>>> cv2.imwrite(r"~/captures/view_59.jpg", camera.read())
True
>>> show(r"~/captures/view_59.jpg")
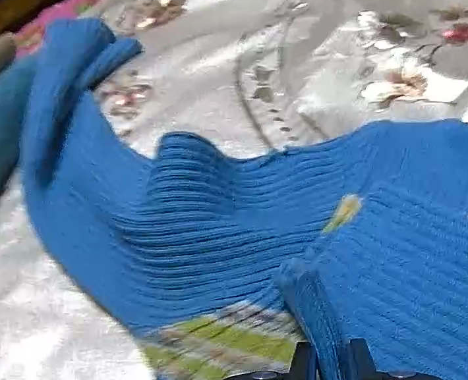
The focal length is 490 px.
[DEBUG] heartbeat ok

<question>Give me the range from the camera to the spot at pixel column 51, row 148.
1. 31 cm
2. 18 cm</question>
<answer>1. 31 cm</answer>
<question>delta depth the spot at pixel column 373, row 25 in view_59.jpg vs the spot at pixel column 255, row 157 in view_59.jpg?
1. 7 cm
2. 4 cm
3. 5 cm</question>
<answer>1. 7 cm</answer>
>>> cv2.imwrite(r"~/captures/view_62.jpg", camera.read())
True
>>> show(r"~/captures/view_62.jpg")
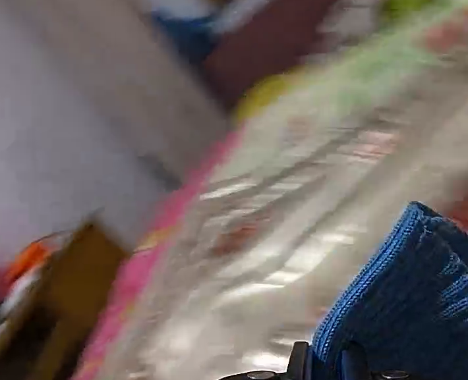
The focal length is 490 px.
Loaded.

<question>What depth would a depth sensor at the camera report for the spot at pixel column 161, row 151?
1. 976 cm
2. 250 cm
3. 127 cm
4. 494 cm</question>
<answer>2. 250 cm</answer>
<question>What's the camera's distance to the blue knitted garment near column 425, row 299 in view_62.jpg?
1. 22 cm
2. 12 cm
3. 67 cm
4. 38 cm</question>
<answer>2. 12 cm</answer>
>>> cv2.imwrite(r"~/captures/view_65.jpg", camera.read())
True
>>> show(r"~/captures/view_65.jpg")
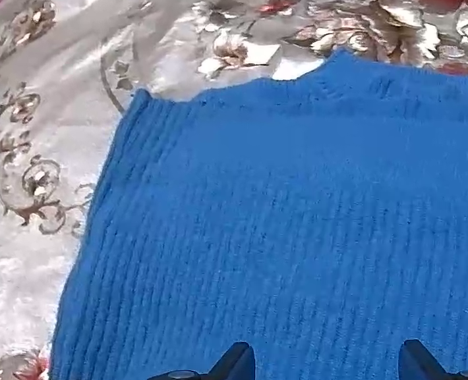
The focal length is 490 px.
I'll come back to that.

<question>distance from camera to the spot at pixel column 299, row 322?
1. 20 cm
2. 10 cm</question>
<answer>1. 20 cm</answer>
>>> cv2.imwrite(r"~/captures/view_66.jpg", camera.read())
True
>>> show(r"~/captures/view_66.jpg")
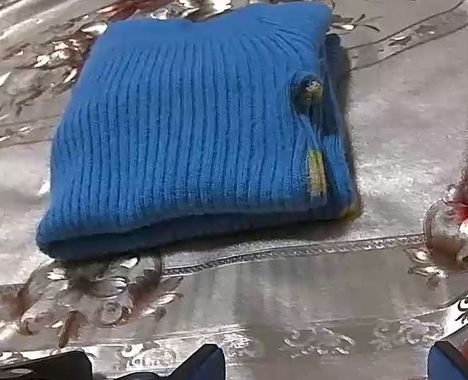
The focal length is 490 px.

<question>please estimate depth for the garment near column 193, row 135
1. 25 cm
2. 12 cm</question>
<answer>1. 25 cm</answer>
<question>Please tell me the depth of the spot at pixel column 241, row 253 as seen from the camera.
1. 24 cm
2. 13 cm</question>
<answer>1. 24 cm</answer>
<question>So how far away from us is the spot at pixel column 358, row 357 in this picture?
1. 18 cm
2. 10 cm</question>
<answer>1. 18 cm</answer>
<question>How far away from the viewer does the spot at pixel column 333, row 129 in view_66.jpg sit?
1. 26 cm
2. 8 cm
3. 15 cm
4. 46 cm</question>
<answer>1. 26 cm</answer>
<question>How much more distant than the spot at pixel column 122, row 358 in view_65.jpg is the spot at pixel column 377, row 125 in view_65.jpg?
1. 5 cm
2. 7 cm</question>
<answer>1. 5 cm</answer>
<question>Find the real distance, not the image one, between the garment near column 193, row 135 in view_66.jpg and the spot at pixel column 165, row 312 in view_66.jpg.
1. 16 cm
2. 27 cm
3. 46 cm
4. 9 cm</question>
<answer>4. 9 cm</answer>
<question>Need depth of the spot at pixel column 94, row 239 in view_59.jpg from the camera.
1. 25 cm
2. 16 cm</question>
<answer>1. 25 cm</answer>
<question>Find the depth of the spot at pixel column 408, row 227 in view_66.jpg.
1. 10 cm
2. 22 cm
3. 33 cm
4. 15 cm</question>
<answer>2. 22 cm</answer>
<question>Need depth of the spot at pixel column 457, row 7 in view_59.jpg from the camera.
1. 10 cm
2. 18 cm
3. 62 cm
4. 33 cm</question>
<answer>4. 33 cm</answer>
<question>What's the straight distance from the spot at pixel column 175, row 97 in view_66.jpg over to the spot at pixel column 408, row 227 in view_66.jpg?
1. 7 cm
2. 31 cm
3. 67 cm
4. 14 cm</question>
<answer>4. 14 cm</answer>
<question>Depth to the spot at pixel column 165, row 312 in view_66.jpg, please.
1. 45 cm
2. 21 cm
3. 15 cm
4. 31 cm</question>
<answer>2. 21 cm</answer>
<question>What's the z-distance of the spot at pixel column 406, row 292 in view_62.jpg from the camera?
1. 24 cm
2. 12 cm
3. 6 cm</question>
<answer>2. 12 cm</answer>
